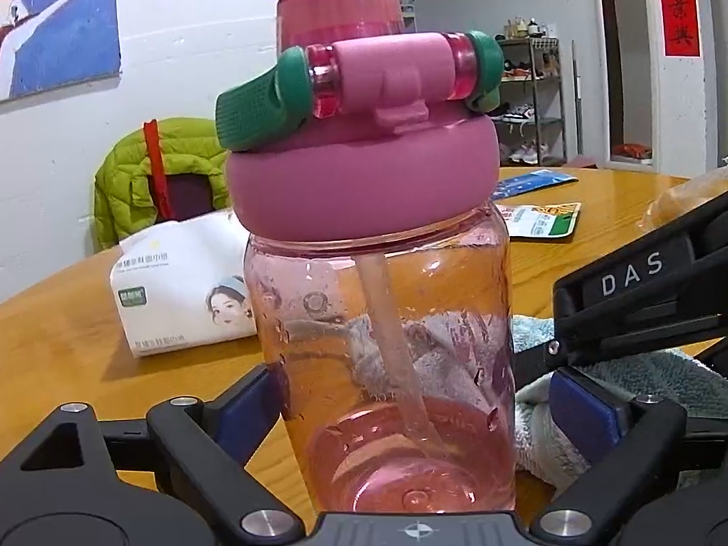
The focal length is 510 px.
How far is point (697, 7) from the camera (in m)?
2.145
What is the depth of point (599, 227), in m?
0.490
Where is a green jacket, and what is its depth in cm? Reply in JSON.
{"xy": [187, 140], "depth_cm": 133.9}
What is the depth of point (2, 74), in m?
1.024
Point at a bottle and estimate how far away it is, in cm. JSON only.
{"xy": [362, 168], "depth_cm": 9.6}
